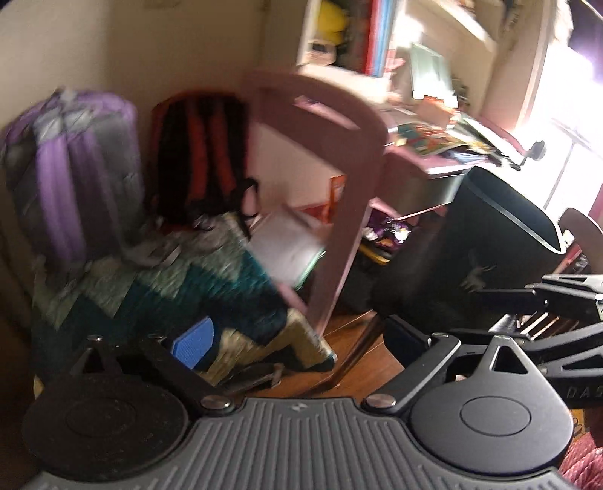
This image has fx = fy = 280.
Prompt: Tell me the distance from the camera to the spot at x=297, y=370.
a. 70 cm
b. 142 cm
c. 286 cm
d. 35 cm
Response: a. 70 cm

Prompt: Work out which of the smooth bin seen at x=501, y=241 and the spot at x=89, y=186 is closer to the camera.
a. the smooth bin seen at x=501, y=241
b. the spot at x=89, y=186
Response: a. the smooth bin seen at x=501, y=241

Prompt: Estimate how far from the lens the spot at x=211, y=478 is.
a. 7 cm
b. 1 cm
c. 2 cm
d. 3 cm
Response: d. 3 cm

